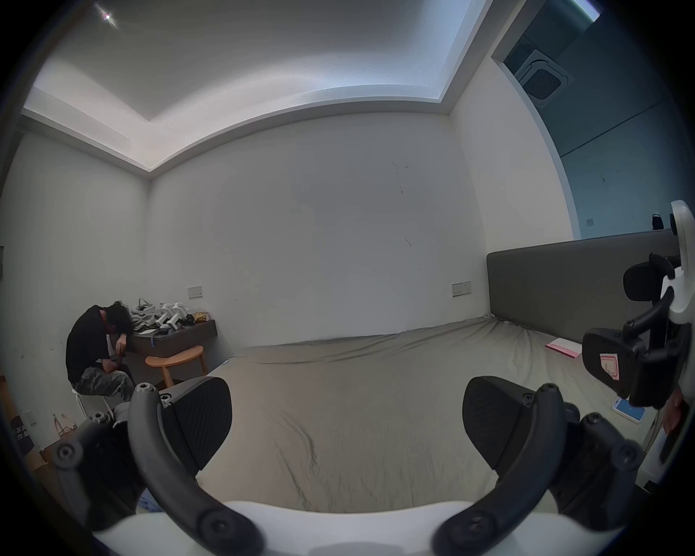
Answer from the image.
Say which is more distant from the camera: the surface at (272, 213) or the surface at (417, 362). Answer: The surface at (272, 213).
Need the farther of the surface at (279, 392) and the surface at (343, 331) from the camera. Answer: The surface at (343, 331).
Guess how far the surface at (395, 256) is from the lens. Round it. Answer: 5 ft.
The surface at (304, 305): less than 6 ft from camera? Answer yes or no. Answer: Yes.
How far does the camera sit from the surface at (395, 235)? Round it. Answer: 5 ft.
Please determine how far apart the surface at (343, 331) and the surface at (304, 305) are. Round it. Answer: 1 ft.
